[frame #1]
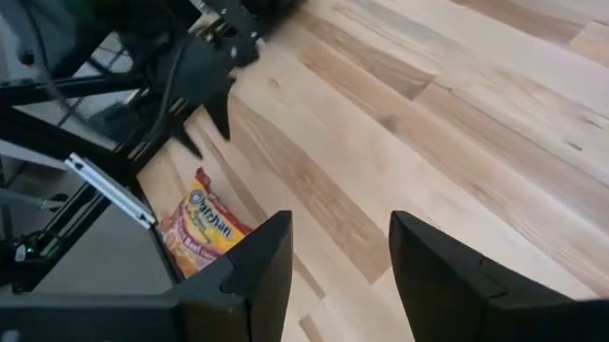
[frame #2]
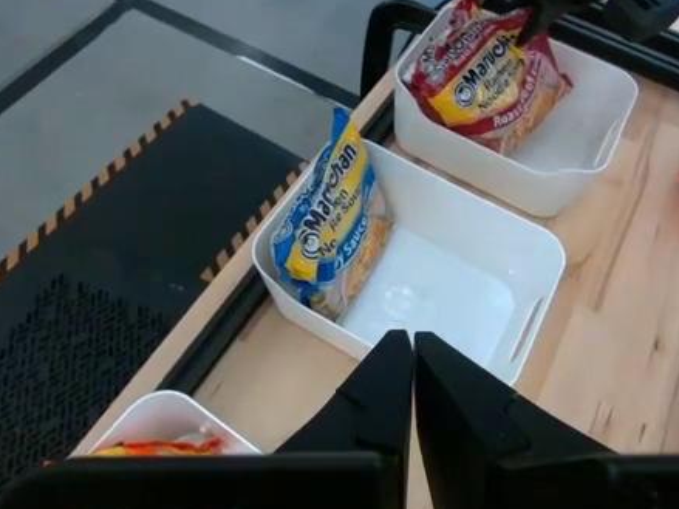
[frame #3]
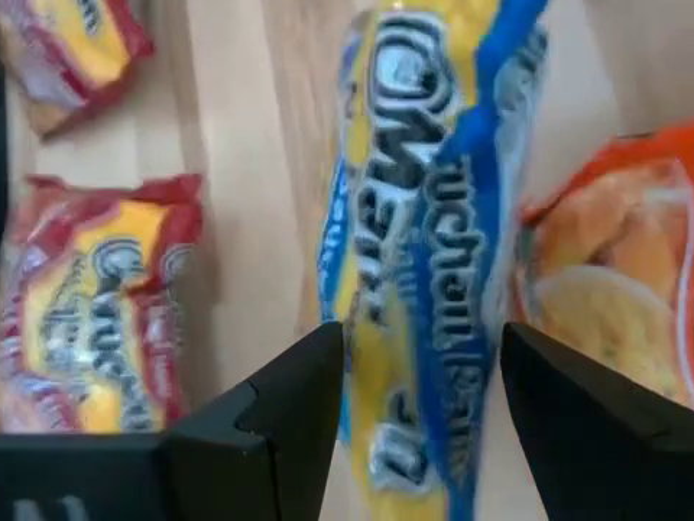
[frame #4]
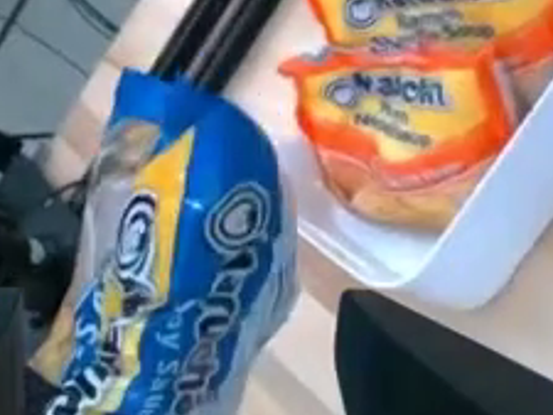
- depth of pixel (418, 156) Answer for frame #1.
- About 38.5 cm.
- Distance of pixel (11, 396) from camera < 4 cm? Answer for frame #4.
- no
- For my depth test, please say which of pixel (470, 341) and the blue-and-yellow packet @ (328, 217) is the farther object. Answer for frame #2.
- Pixel (470, 341) is more distant.
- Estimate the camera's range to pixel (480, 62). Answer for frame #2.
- I'd say 43.2 cm.
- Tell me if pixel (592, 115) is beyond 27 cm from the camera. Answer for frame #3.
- no
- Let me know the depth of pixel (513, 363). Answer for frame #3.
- The camera is 9.2 cm from pixel (513, 363).
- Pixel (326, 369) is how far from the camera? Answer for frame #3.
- Its depth is about 8.4 cm.
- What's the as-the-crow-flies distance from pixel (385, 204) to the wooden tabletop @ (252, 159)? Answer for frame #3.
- About 14.9 cm.
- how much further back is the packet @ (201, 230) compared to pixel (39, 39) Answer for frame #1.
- That's about 17.1 cm.
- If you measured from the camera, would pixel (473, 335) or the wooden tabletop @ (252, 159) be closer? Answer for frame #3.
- I'd say pixel (473, 335).
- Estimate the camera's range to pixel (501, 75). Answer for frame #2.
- Around 43.6 cm.
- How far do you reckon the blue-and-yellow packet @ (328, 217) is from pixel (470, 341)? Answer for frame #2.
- Somewhere around 16.1 cm.
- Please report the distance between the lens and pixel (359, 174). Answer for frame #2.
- Roughly 37.4 cm.
